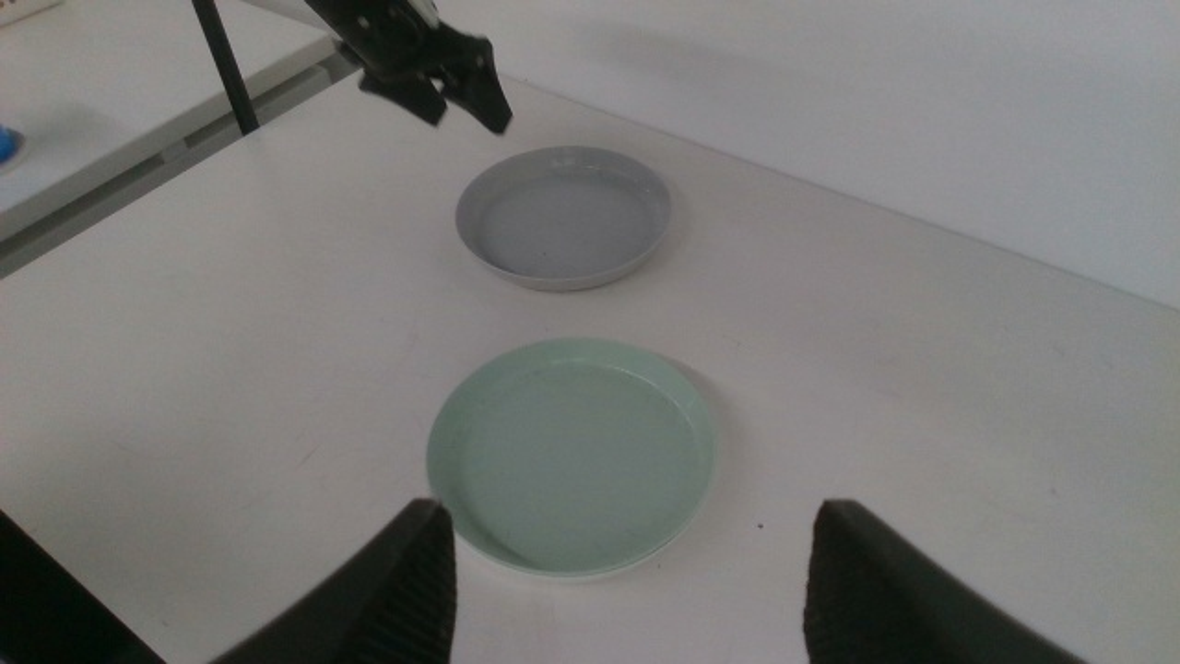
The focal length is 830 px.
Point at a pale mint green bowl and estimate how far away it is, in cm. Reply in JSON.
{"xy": [574, 452], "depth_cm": 54.3}
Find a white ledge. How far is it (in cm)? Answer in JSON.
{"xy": [111, 157], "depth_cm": 82.7}
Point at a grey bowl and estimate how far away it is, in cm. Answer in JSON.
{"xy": [561, 218], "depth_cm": 72.1}
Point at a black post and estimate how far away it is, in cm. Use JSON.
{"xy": [227, 67], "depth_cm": 84.0}
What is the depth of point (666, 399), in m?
0.568
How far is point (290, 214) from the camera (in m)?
0.751
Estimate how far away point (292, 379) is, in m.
0.612
